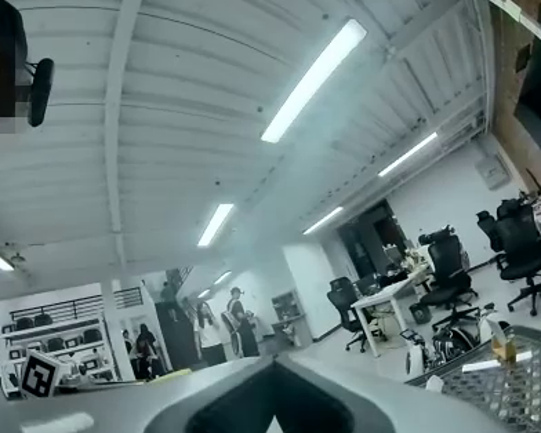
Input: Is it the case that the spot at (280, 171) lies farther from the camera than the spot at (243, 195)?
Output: No
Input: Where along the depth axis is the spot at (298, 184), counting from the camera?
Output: 3.72 m
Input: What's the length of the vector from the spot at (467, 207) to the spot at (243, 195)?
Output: 4.62 m
